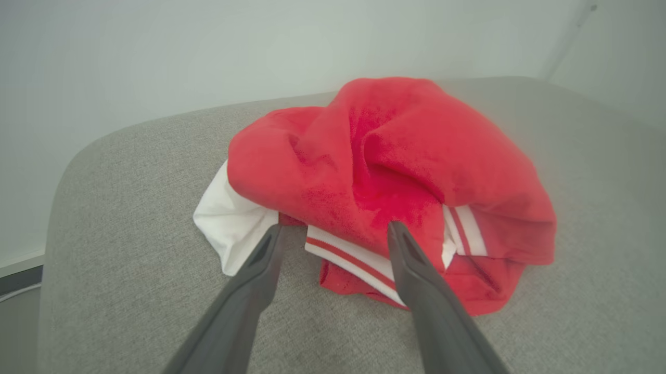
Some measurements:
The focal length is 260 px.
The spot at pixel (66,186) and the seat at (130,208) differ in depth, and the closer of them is the seat at (130,208).
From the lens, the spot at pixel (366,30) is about 52.2 centimetres away.
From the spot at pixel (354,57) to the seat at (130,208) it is 53.3 centimetres.
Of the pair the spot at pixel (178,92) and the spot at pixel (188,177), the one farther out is the spot at pixel (178,92).
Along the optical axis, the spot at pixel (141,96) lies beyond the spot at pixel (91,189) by 22.1 centimetres.
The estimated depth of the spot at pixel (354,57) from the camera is 54.9 centimetres.
